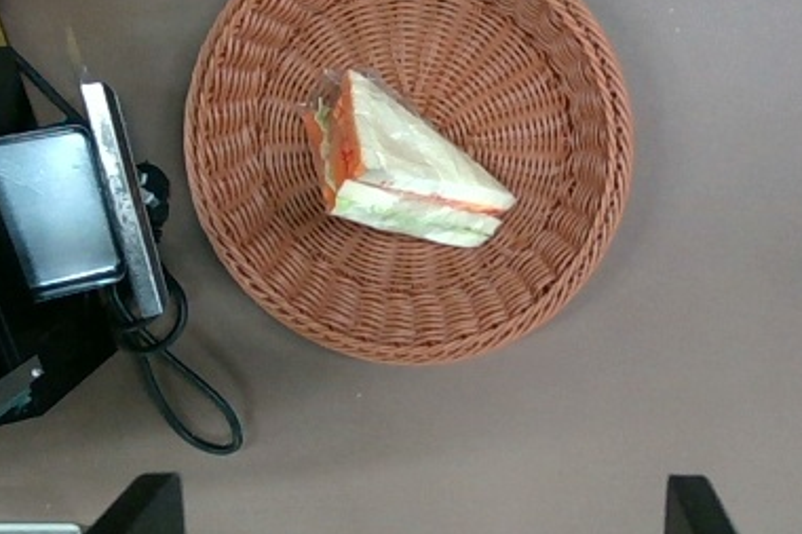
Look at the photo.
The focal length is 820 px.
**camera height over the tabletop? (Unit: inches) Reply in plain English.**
The camera is 23.0 in above the tabletop.

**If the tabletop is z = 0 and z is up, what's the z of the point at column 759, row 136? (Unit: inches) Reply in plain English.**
Relative to the tabletop, the height of the point at column 759, row 136 is 0.0 in.

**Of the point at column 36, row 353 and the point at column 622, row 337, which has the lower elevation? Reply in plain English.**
Of the point at column 36, row 353 and the point at column 622, row 337, the point at column 622, row 337 is lower.

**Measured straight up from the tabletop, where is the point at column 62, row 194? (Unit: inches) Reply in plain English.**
Relative to the tabletop, the height of the point at column 62, row 194 is 2.3 in.

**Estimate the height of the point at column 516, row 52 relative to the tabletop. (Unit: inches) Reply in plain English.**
Measured up from the tabletop, the point at column 516, row 52 is at 0.6 in.

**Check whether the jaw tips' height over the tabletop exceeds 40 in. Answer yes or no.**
No.

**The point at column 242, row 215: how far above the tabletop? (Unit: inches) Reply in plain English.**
Relative to the tabletop, the height of the point at column 242, row 215 is 1.5 in.

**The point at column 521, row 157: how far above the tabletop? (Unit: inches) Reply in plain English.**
Relative to the tabletop, the height of the point at column 521, row 157 is 0.6 in.

